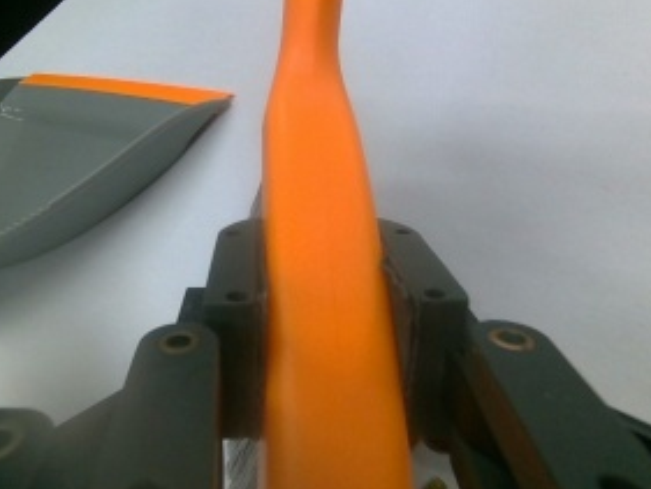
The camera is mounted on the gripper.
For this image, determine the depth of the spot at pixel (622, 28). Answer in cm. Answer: I'd estimate 19 centimetres.
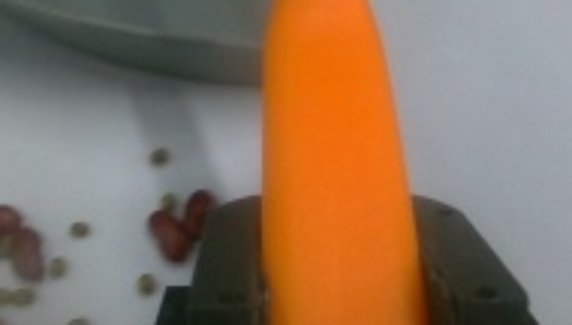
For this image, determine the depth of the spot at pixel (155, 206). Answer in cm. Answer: I'd estimate 19 centimetres.
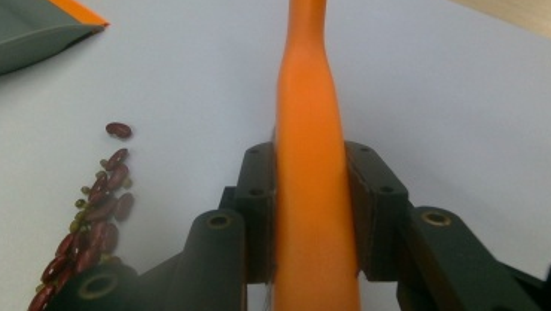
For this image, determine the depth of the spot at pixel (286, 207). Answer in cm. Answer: I'd estimate 8 centimetres.
